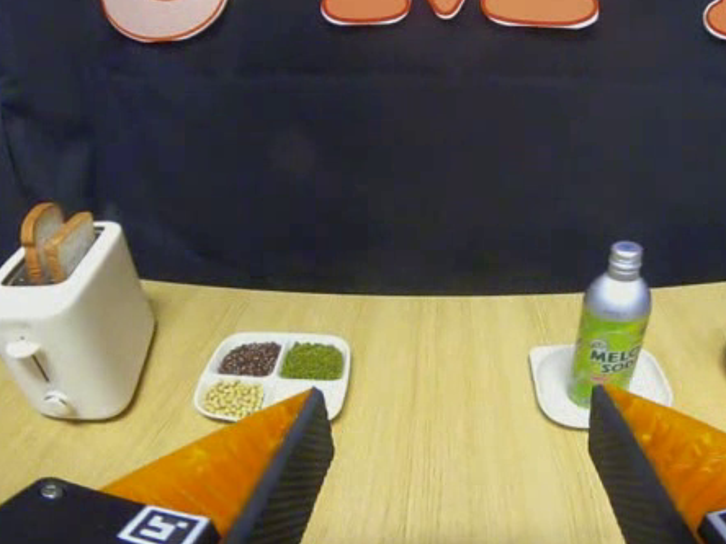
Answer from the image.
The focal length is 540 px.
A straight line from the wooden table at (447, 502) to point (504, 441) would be 0.098 m long.
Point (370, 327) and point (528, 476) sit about 0.323 m from each other.
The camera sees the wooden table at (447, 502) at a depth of 0.430 m.
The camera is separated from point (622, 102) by 0.626 m.
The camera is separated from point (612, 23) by 0.561 m.
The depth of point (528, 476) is 0.442 m.
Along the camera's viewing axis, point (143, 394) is 0.586 m out.
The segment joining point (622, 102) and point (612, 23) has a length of 0.127 m.
